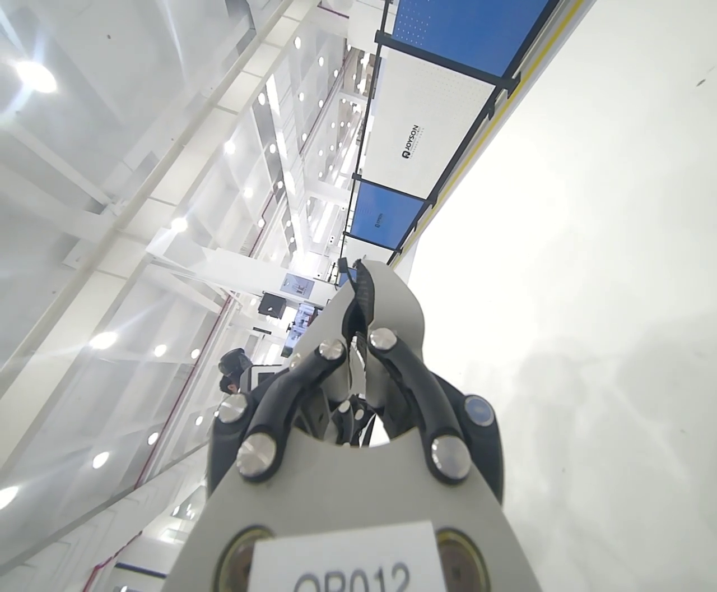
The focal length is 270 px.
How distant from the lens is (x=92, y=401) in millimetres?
3305

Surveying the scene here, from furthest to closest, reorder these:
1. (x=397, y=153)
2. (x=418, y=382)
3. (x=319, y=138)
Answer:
(x=319, y=138), (x=397, y=153), (x=418, y=382)

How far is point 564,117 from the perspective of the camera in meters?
0.251

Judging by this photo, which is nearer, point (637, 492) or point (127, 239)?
point (637, 492)

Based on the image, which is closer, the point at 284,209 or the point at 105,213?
the point at 105,213

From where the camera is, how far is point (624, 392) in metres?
0.134

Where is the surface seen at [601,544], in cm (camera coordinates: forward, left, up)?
(12.1, -11.6, -12.7)

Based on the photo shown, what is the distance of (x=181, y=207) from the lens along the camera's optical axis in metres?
3.522

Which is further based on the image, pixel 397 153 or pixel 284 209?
pixel 284 209

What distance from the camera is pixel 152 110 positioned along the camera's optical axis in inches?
128.00

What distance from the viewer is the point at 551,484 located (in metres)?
0.154

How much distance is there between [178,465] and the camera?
15.379 ft

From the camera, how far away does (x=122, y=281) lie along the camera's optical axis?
2982 millimetres

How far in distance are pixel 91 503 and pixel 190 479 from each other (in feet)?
5.094

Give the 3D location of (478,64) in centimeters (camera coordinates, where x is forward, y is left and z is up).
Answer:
(182.3, -83.0, 158.2)

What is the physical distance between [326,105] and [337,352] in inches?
284.47

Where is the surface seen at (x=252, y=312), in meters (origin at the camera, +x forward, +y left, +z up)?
(5.673, 2.482, -0.642)

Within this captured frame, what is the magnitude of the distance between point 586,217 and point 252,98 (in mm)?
5276

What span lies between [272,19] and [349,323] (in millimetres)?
6381

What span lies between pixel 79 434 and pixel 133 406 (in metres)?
0.770

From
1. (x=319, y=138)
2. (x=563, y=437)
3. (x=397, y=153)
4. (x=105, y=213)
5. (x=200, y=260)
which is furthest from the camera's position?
(x=319, y=138)

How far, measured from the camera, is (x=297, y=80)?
16.509 ft

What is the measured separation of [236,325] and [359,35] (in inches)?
256.02
